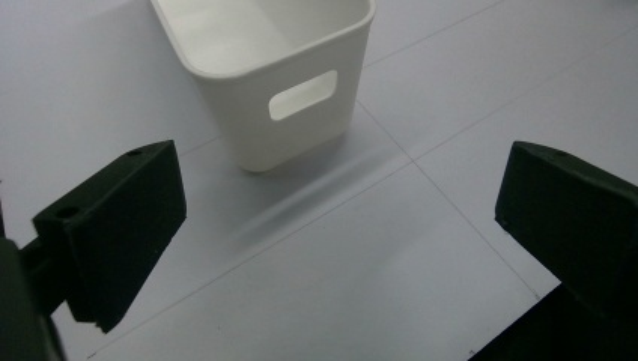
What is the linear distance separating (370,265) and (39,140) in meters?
0.255

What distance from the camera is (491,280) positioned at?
7.29 inches

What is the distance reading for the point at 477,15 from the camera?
298mm

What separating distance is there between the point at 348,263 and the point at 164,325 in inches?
4.19

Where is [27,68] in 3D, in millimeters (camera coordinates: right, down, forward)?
(-249, -96, 278)

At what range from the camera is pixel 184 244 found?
19.9 cm

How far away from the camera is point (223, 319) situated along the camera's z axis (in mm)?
178

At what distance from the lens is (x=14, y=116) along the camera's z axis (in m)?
0.252

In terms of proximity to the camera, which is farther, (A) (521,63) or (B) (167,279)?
(A) (521,63)

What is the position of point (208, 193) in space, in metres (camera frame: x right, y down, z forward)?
(-0.073, 0.008, 0.216)

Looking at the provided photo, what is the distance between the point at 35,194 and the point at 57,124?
61 millimetres

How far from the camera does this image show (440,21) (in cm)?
29.5

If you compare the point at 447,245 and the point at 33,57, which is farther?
the point at 33,57

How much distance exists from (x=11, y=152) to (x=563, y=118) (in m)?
0.405

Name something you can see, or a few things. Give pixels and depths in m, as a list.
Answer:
- white bin (279, 74): 0.147 m

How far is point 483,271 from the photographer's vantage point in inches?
7.39

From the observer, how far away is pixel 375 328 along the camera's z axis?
0.174m

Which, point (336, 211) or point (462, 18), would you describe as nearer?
point (336, 211)
